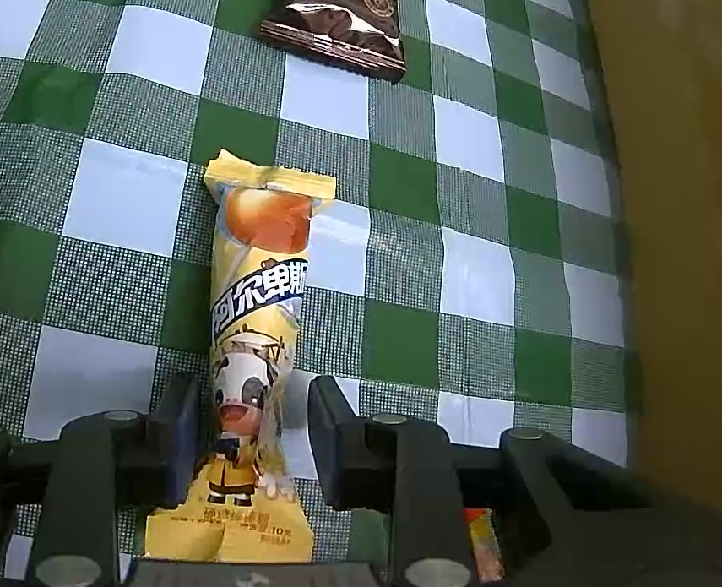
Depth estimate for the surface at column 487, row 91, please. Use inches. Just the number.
9.9

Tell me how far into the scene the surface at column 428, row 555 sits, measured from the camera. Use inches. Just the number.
2.7

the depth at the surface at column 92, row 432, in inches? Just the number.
3.5

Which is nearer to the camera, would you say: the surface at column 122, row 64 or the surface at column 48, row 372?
surface at column 48, row 372

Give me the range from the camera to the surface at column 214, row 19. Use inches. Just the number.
8.0

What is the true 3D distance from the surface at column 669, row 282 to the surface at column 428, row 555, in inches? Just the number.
8.4

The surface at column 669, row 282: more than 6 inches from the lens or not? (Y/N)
Y

